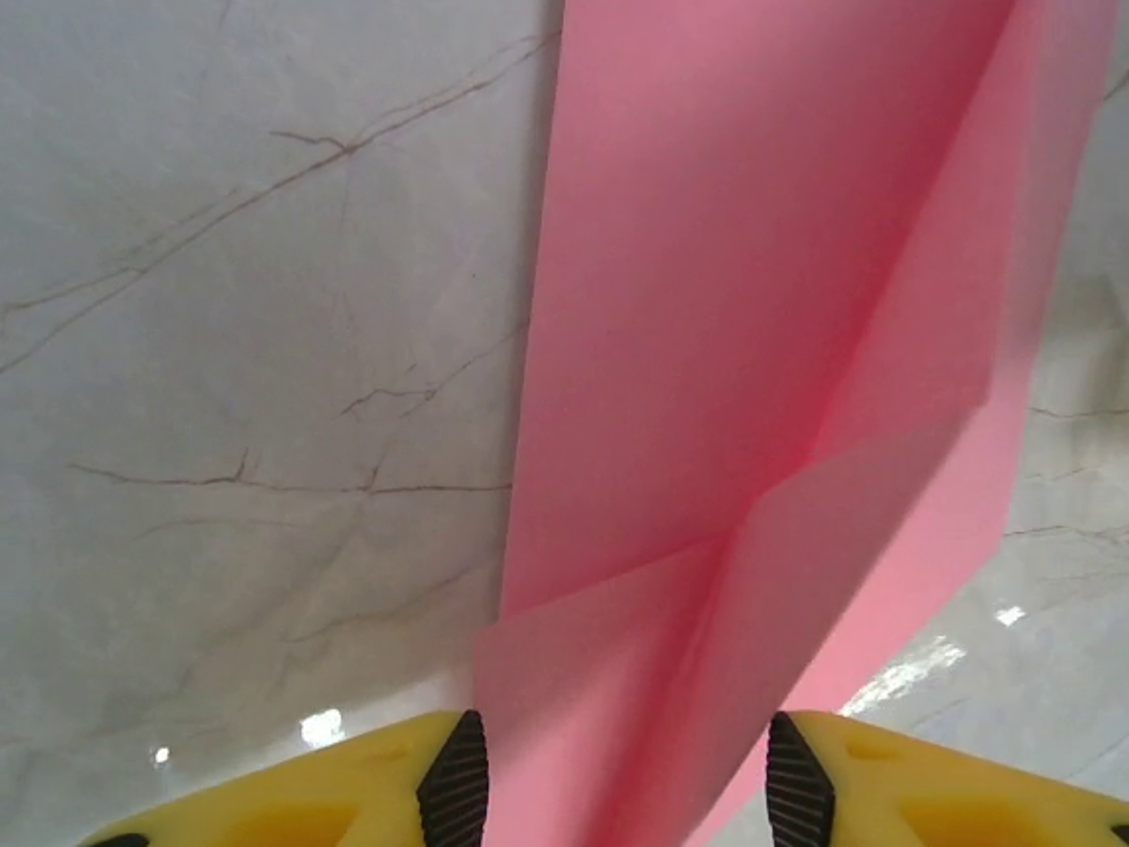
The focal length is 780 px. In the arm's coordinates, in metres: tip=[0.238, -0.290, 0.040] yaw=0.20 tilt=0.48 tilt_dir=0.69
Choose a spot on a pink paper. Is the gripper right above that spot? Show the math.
Pink paper: pixel (812, 178)
Spot straight below the gripper: (559, 665)
Gap right in the image: about 0.039 m
Gap up in the image: about 0.069 m
Image right, in the arm's axes = (cos(yaw), sin(yaw)) = (cos(0.20), sin(0.20)) = (0.980, 0.199)
Image up, in the arm's axes = (-sin(yaw), cos(yaw)) = (-0.199, 0.980)
Move = gap right * image right + gap up * image up = 0.039 * (0.980, 0.199) + 0.069 * (-0.199, 0.980) = (0.024, 0.075) m
Target = tip + move = (0.238, -0.290) + (0.024, 0.075) = (0.262, -0.215) m
Distance to move = sqrt(0.024^2 + 0.075^2) = 0.079 m
Lined up (within 0.02 m)? 0.079 >= 0.02, so no
